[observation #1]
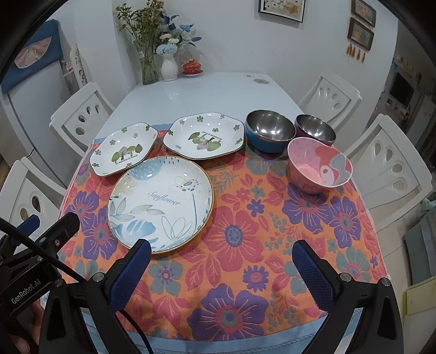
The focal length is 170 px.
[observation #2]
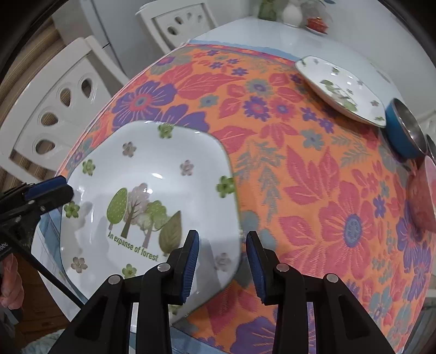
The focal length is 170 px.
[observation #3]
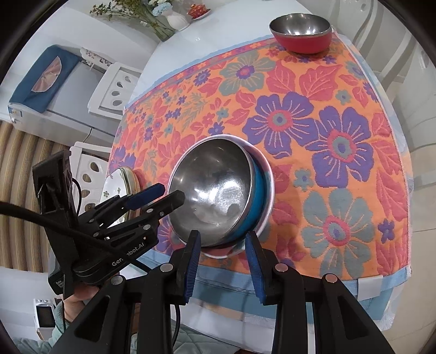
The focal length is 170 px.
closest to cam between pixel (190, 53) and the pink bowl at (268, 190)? the pink bowl at (268, 190)
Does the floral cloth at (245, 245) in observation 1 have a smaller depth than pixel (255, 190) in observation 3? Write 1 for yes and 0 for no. 0
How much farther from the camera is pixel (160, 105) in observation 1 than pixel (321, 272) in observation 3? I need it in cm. 38.6 cm
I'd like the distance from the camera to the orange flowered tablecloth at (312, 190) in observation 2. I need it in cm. 15.9 cm
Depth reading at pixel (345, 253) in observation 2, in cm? 13.5 cm
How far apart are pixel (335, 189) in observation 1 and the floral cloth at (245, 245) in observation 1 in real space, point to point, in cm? 24.8 cm
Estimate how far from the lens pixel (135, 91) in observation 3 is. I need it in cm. 57.3 cm
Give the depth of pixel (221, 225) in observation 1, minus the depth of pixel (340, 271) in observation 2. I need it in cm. 15.0 cm
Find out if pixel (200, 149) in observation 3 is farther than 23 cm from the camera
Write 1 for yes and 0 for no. 0
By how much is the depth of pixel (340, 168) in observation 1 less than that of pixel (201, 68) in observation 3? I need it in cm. 4.9 cm
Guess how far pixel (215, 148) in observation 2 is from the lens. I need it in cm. 14.0 cm
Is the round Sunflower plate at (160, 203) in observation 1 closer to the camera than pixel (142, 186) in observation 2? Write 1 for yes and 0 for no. 0
